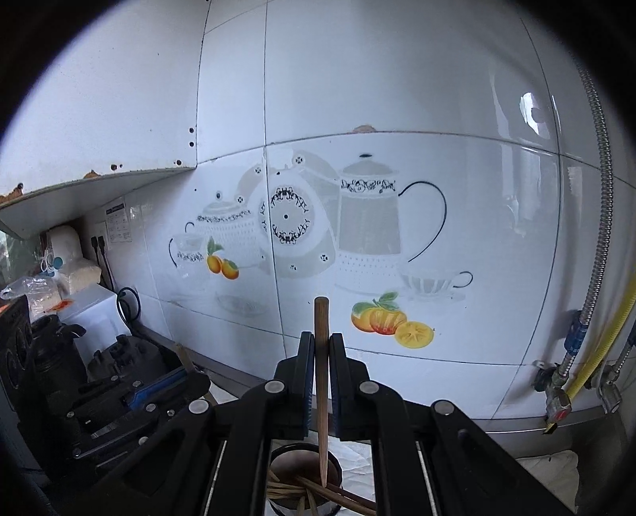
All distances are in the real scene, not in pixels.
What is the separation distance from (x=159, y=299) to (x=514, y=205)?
0.62 meters

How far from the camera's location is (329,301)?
0.28m

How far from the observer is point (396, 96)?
7.16 inches

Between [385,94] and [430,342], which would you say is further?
[430,342]

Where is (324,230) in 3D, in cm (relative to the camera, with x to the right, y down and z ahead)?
(0.6, -4.6, 25.8)

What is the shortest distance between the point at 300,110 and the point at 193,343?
0.46 metres

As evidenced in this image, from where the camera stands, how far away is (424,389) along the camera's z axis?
0.28 metres

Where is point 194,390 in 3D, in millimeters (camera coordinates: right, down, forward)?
(-81, 76, 131)

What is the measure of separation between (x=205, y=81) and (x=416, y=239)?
363mm

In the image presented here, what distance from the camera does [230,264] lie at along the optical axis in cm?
32.7

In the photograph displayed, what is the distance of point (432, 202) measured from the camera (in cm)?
20.7

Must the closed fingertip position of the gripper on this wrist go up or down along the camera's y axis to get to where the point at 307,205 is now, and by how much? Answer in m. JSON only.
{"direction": "up", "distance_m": 0.111}

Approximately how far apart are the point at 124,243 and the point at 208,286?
1.103ft

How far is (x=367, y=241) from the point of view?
0.24 meters

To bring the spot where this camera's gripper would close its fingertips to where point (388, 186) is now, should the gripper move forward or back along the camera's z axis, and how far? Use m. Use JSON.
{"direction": "forward", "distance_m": 0.089}

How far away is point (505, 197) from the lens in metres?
0.17

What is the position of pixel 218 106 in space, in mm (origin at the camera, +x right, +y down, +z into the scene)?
(-136, -227, 252)

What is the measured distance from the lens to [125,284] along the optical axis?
525 mm

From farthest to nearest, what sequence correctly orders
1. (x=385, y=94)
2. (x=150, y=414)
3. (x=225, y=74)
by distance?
1. (x=225, y=74)
2. (x=385, y=94)
3. (x=150, y=414)

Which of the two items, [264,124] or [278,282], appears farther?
[278,282]

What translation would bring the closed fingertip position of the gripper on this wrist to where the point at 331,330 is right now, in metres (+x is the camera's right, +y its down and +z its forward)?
(0.014, 0.033, 0.168)

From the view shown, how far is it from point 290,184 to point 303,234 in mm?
58

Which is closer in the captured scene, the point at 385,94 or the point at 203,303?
the point at 385,94

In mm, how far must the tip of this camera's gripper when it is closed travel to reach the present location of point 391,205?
156

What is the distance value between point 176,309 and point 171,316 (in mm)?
37

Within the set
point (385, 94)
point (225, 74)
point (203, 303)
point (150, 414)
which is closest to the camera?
point (150, 414)

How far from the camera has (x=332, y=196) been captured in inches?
9.55
